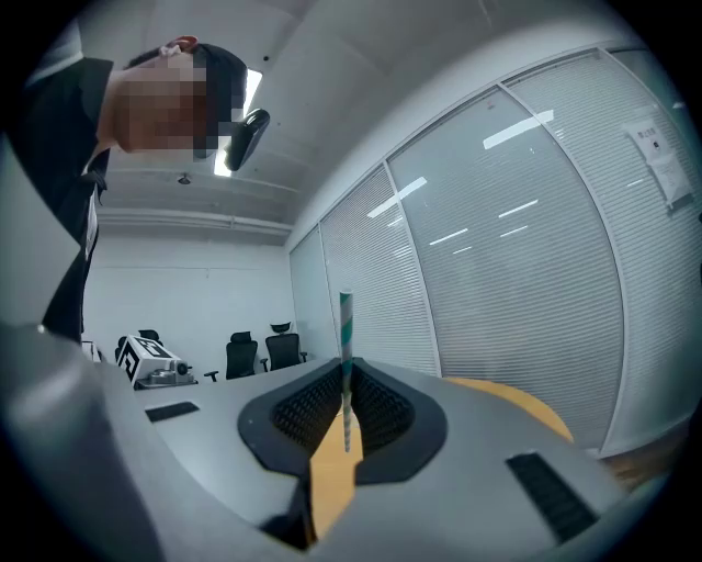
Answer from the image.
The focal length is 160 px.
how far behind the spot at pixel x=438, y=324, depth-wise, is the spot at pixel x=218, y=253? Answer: About 1.4 metres
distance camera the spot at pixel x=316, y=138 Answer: About 2.0 metres
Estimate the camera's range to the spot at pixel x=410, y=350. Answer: About 1.1 metres
